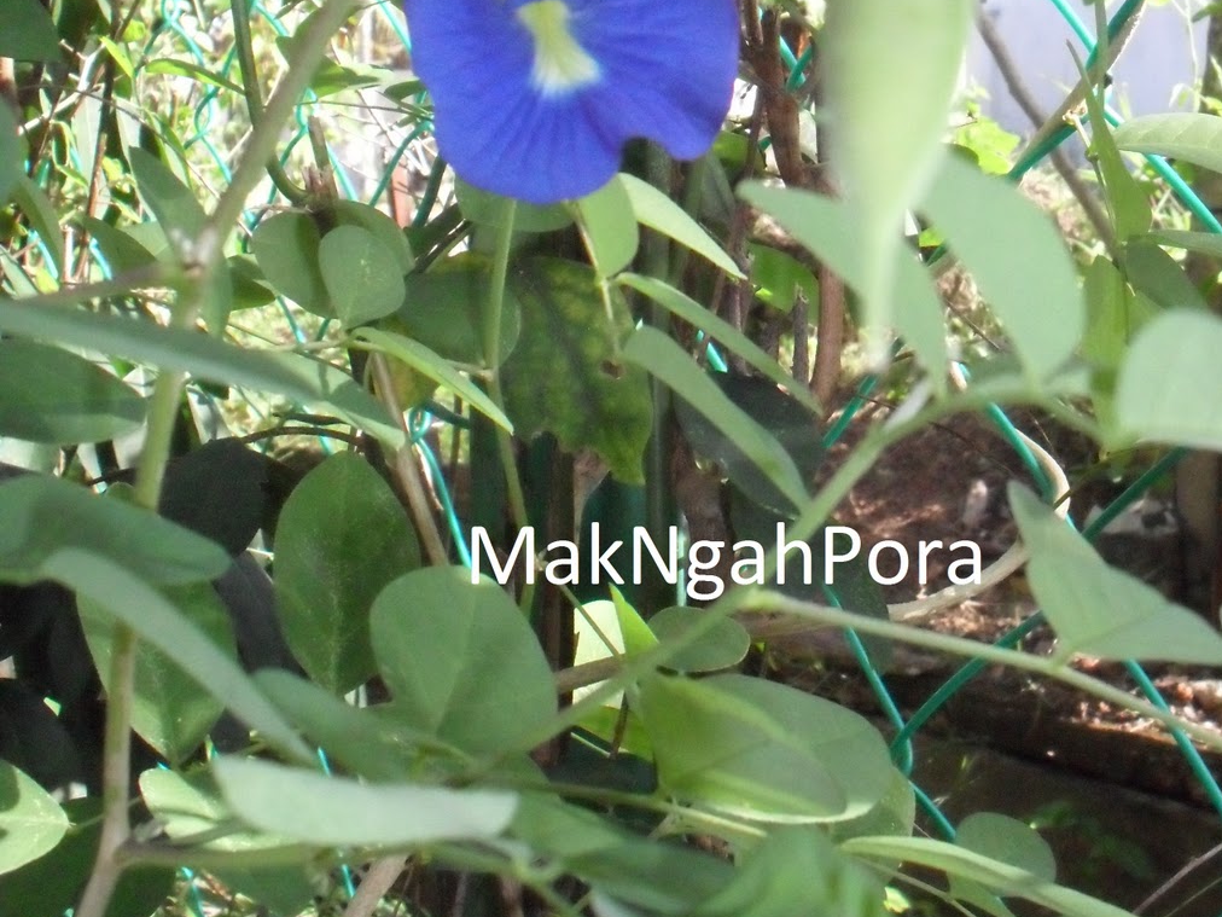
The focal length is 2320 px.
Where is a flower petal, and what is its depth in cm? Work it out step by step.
Position in the image: (589, 21)
Opposite edges: (412, 51), (733, 12)
Span in the image = √((733 − 412)² + (51 − 12)²) = 323 px
Real span ≈ 4.6 cm
Distance = focal length × real span ÷ span in the image = 2320 × 4.6 ÷ 323 = 33.0 cm
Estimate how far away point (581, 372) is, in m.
0.39
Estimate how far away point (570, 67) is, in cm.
33.7
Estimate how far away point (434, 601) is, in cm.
29.4
